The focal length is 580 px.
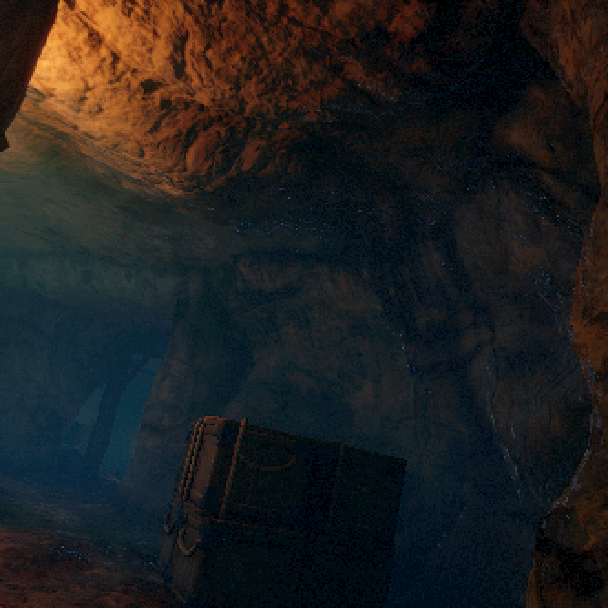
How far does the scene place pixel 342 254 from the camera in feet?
33.8

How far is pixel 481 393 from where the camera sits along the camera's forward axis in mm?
8789

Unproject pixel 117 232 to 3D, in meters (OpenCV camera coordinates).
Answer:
(-3.73, -1.43, 11.96)

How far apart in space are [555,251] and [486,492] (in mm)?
3983

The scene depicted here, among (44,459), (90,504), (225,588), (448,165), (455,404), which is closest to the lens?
(225,588)

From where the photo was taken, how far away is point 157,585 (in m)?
5.90

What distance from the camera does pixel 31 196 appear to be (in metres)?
11.1

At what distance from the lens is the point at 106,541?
7627mm

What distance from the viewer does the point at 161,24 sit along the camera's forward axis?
16.3 feet

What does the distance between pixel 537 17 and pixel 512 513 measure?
6.33m

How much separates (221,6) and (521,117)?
2979mm

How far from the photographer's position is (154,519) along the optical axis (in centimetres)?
1089

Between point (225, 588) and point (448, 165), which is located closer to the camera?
point (225, 588)

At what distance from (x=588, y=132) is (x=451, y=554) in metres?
5.54

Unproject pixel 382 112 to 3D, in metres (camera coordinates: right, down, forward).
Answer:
(0.80, -1.92, 5.84)

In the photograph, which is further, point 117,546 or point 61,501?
point 61,501

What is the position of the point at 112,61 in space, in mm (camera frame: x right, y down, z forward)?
(-1800, -2295, 5619)

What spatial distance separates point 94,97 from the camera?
19.9 feet

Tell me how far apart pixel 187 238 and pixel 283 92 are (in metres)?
6.02

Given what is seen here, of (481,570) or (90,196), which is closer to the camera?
(481,570)

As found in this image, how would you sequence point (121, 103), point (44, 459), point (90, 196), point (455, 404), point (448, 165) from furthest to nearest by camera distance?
point (44, 459), point (90, 196), point (455, 404), point (448, 165), point (121, 103)

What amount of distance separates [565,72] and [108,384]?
57.0 feet

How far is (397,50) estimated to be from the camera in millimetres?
4801
